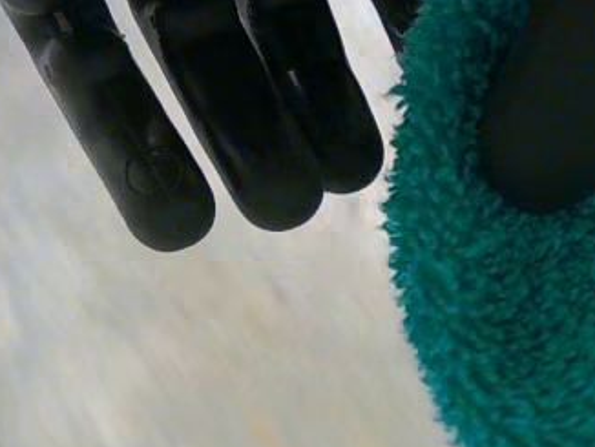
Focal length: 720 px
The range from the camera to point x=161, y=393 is 61.1 cm.
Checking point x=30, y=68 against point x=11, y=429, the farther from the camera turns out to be point x=30, y=68.
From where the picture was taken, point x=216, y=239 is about 67.2 cm away.
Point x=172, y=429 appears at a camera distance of 59.1 cm.
